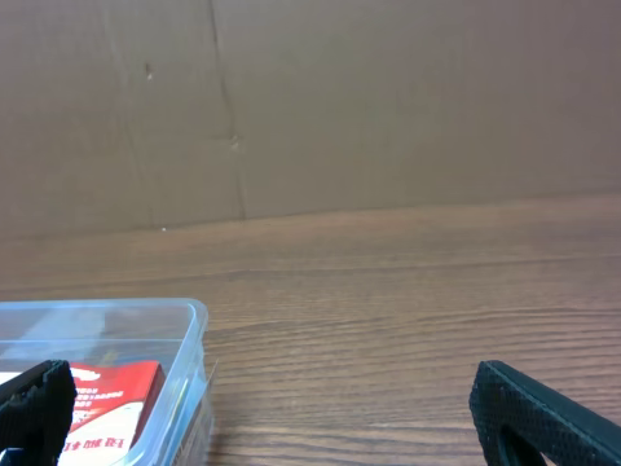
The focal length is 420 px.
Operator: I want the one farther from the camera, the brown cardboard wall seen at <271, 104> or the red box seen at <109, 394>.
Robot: the brown cardboard wall
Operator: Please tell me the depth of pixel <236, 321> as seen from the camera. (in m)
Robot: roughly 0.412 metres
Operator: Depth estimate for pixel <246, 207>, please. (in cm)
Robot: roughly 63.5 centimetres
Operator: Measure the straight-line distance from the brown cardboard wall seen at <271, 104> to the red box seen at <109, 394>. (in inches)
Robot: roughly 16.8 inches
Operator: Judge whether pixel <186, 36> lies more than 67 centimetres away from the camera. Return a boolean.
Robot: false
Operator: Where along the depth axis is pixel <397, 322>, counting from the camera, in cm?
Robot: roughly 39.4 centimetres
